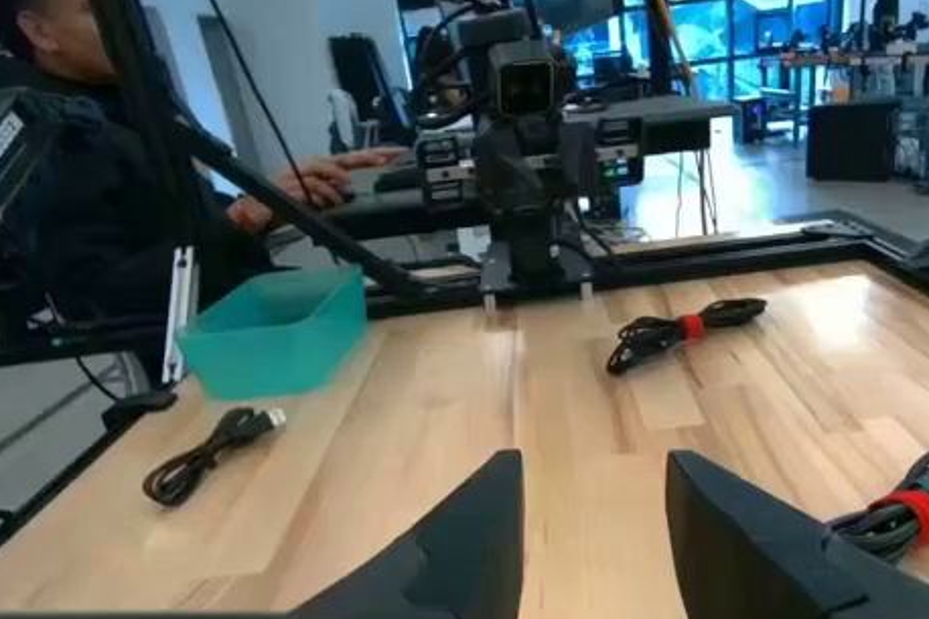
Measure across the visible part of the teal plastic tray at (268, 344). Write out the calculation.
Actual span ≈ 17.1 cm
Opposite edges: (182, 346), (363, 323)
Span in pixels = √((363 - 182)² + (346 - 323)²) = 182 px
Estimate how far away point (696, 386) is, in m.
0.507
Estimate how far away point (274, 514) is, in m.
0.420
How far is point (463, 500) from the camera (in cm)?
8.3
